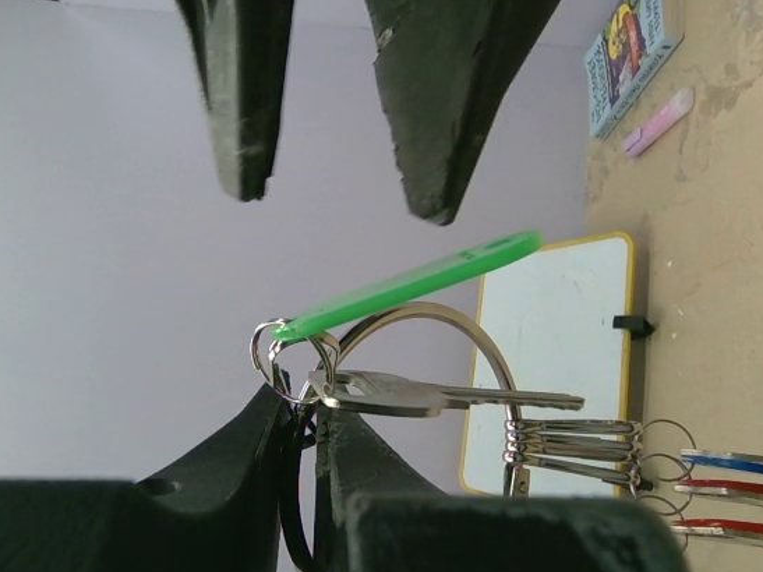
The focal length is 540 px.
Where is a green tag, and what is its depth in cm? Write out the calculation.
Pixel: (373, 299)
Endpoints: (273, 334), (541, 238)
Apparent size = sqrt((541 - 273)^2 + (334 - 238)^2) = 285 px
Actual size ≈ 4.7 cm
Depth = focal length * actual size / apparent size = 540 * 4.7 / 285 = 8.9 cm
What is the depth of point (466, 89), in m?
0.104
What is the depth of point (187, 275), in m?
0.766
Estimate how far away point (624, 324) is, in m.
0.526
